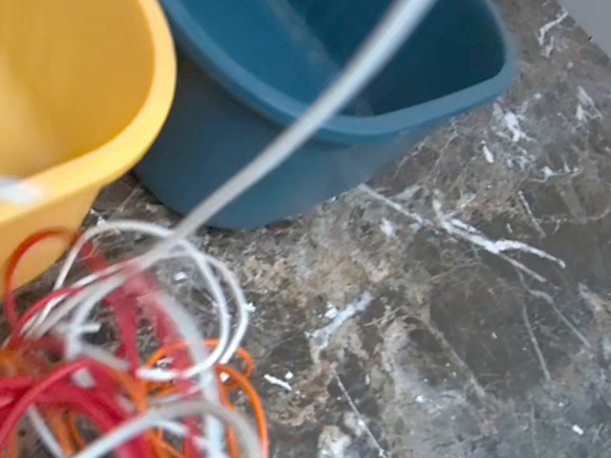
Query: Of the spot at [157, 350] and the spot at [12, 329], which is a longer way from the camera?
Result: the spot at [157, 350]
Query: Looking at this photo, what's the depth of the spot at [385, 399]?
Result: 207 mm
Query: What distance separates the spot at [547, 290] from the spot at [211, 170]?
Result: 206 mm
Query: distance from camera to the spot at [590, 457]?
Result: 258 mm
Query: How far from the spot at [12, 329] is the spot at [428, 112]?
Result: 136 mm
